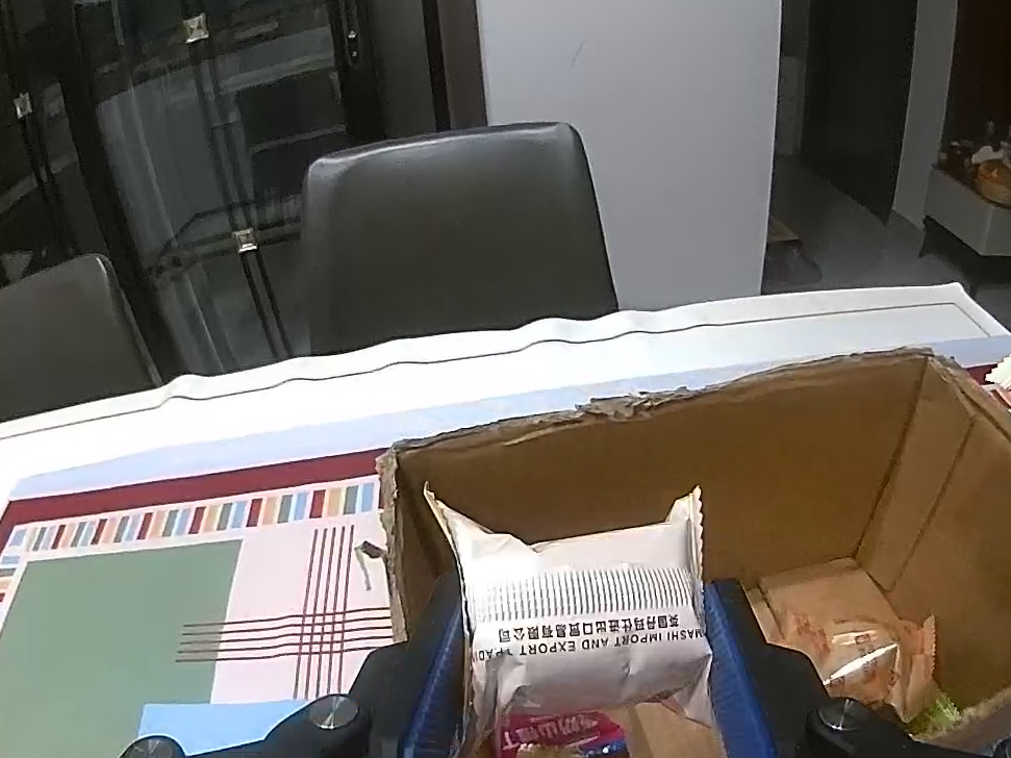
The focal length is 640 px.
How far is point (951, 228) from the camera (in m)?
2.015
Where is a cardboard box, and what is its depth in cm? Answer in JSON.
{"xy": [875, 468], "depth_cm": 28.7}
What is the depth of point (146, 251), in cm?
122.5
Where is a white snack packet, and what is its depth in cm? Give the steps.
Position in the image: (585, 623)
Endpoints: (466, 613), (701, 598)
Span in the image = sqrt((701 - 466)^2 + (613 - 598)^2) = 235 px
Actual span ≈ 4.0 cm
Distance = focal length * actual span / span in the image = 640 * 4.0 / 235 = 10.9 cm
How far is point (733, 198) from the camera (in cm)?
127.8
